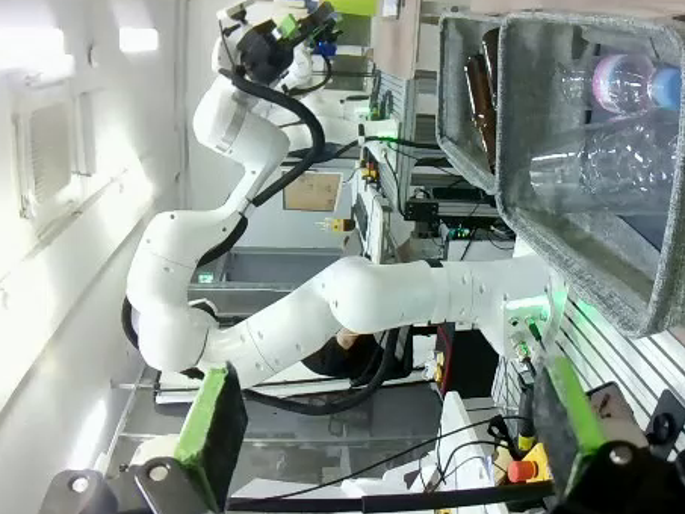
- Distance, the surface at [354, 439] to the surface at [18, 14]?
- Around 381 cm.
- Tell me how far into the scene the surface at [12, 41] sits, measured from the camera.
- Around 226 cm.
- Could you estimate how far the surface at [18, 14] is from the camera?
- Around 227 cm.
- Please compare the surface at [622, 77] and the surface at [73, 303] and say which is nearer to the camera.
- The surface at [622, 77].
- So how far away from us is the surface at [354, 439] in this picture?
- Around 428 cm.
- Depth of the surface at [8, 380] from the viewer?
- Around 239 cm.
